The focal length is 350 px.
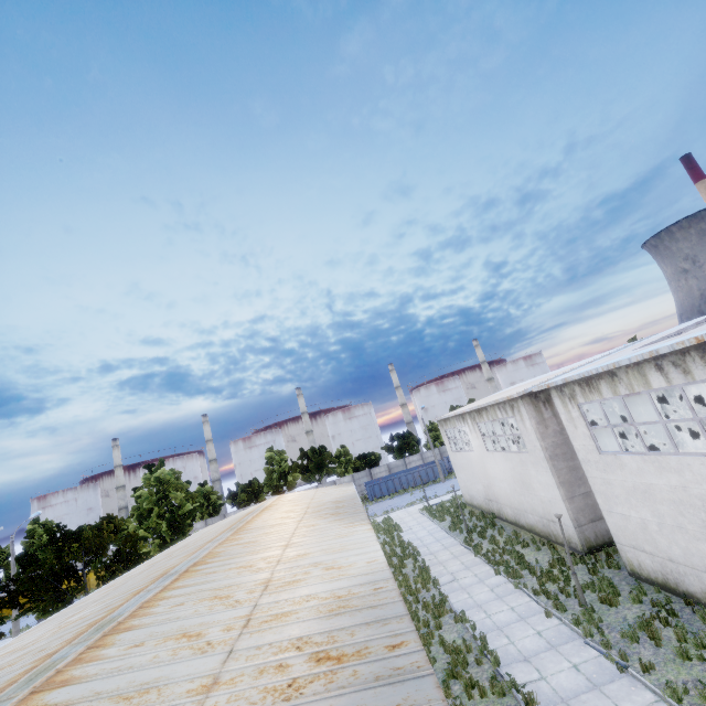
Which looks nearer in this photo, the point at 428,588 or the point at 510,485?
the point at 428,588

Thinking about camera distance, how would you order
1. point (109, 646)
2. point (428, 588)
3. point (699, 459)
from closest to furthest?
point (109, 646), point (699, 459), point (428, 588)

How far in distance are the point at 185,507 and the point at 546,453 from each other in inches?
1148

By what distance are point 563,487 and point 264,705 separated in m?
17.6

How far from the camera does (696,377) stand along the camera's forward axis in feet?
31.6

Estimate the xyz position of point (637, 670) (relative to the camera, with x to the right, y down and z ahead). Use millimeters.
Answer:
(7871, 8788, 9781)

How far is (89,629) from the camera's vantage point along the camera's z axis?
805 centimetres

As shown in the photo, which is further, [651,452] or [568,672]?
[651,452]

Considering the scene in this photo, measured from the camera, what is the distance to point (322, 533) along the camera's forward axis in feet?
43.4

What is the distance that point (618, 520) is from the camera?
1396 centimetres

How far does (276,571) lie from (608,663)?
10.0m

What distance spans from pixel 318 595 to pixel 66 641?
5.76 metres

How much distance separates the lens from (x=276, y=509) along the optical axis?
72.1 ft

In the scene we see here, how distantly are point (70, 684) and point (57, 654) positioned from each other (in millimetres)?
1921

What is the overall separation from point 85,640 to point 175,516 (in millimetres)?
25090

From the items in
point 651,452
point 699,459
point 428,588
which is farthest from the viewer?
point 428,588

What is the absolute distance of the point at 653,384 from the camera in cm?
1093

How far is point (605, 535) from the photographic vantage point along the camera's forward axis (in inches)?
668

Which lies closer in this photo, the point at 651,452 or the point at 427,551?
the point at 651,452

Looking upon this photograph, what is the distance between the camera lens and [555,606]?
13391 mm

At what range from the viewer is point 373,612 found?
6336 mm

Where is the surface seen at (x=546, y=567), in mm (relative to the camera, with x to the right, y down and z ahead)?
(9221, 10219, 16812)

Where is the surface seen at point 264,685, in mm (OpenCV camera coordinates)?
(-1208, 4523, 4801)
